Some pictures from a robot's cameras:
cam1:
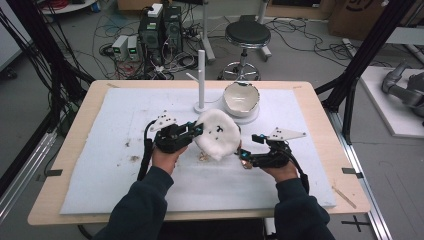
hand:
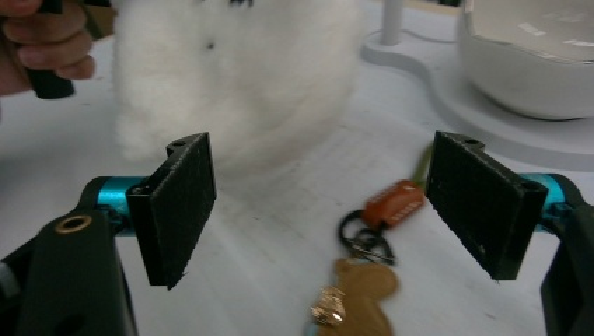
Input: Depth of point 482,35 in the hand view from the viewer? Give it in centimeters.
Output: 19.4 centimetres
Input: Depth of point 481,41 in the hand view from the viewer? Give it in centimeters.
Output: 19.0 centimetres
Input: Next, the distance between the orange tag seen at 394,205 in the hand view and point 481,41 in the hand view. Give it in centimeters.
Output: 11.7 centimetres
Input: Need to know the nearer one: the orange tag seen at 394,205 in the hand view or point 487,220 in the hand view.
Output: Point 487,220 in the hand view
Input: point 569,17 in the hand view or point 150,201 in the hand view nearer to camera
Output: Point 150,201 in the hand view
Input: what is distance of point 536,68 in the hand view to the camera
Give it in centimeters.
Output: 17.0 centimetres
